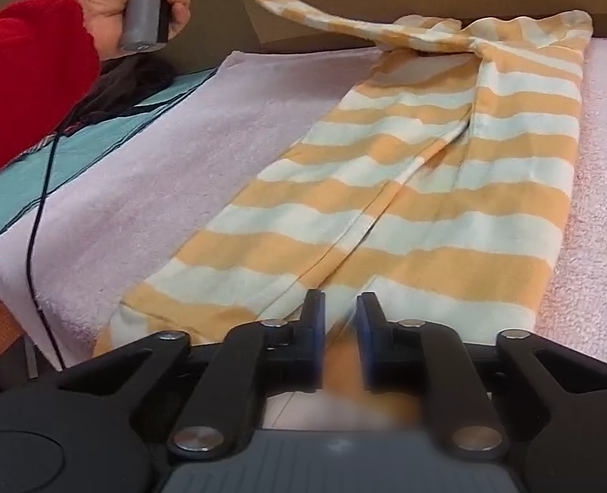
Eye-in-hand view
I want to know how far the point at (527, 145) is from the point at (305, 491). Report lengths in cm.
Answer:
about 21.8 cm
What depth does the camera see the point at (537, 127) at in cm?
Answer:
about 22.5 cm
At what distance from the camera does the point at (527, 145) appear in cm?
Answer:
about 21.7 cm
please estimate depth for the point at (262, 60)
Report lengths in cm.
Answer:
about 57.1 cm
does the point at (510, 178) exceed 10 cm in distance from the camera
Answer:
yep
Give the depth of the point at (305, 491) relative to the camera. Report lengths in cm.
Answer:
about 4.9 cm
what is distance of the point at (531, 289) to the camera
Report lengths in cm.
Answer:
about 15.6 cm
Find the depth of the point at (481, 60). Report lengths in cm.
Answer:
about 30.8 cm
